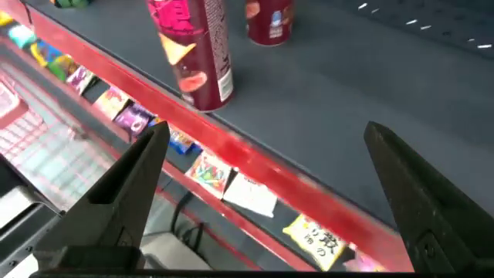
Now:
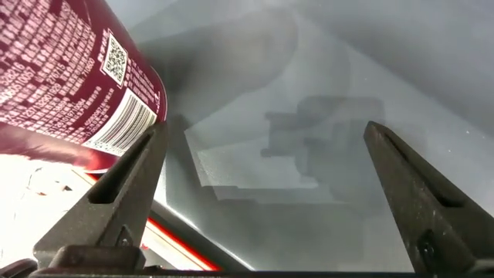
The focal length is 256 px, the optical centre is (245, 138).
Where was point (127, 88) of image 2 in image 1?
[219, 65]
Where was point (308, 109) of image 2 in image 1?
[289, 84]
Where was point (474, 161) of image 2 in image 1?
[370, 103]
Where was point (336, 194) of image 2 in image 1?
[303, 116]
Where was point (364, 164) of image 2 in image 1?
[316, 104]
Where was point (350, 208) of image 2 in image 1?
[311, 121]
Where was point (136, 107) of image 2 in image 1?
[219, 75]
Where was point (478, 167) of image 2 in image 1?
[372, 105]
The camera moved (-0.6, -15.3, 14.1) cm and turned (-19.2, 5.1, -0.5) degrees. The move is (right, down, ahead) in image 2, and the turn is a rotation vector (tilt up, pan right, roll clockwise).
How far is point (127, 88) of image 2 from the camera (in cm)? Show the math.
Same point in image 1: (219, 65)
Lens distortion: small
With the camera's turn undone = (219, 65) rotated by (19.2, -5.1, 0.5) degrees = (190, -45)
Disparity in y = -45 - 88 = -133 px
Pixels from centre = -45 - 138 = -183 px
Depth = (focal length * move down - pixels from centre * move ahead) / disparity = (256 * (-15.3) - (-183) * 14.1) / (-133) = (-3916.8 - (-2580.3)) / (-133) = -1336.5 / (-133) = 10.0 cm
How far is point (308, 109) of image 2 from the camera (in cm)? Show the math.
Same point in image 1: (289, 84)
Lens distortion: small
With the camera's turn undone = (289, 84) rotated by (19.2, -5.1, 0.5) degrees = (271, -15)
Disparity in y = -15 - 109 = -124 px
Pixels from centre = -15 - 138 = -153 px
Depth = (focal length * move down - pixels from centre * move ahead) / disparity = (256 * (-15.3) - (-153) * 14.1) / (-124) = (-3916.8 - (-2157.3)) / (-124) = -1759.5 / (-124) = 14.2 cm
